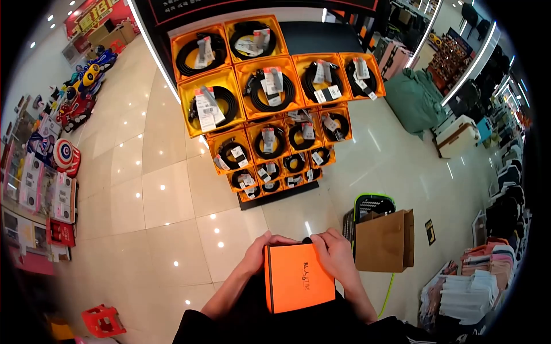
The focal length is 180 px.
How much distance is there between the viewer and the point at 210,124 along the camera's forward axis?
1.338 ft

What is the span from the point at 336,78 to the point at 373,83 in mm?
143

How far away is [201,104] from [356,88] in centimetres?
43.4

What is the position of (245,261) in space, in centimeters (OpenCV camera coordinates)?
(-4.4, 19.6, 34.0)

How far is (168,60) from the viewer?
1.124 feet

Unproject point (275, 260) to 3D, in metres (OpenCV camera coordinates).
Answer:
(0.019, 0.179, 0.317)

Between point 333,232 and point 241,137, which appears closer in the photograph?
point 333,232

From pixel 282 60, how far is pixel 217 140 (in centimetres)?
38.4

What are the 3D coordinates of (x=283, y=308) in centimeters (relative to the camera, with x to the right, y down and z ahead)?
(3.5, 27.4, 26.9)

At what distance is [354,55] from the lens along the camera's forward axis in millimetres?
404

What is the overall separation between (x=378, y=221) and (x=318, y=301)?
602mm

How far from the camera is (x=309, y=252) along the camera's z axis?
1.097 feet

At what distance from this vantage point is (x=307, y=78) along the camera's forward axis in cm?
41.5

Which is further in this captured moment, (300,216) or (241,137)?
(300,216)

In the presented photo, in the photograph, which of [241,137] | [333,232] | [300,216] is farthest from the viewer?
[300,216]

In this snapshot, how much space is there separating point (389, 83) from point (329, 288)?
229.7 centimetres

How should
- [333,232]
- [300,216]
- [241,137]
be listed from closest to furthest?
1. [333,232]
2. [241,137]
3. [300,216]

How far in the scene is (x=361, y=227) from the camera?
83.0 cm

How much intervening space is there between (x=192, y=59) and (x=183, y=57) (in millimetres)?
38

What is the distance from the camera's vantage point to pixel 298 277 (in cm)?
30.8

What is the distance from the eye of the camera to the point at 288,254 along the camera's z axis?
32.8 cm

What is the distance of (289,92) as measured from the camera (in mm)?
424
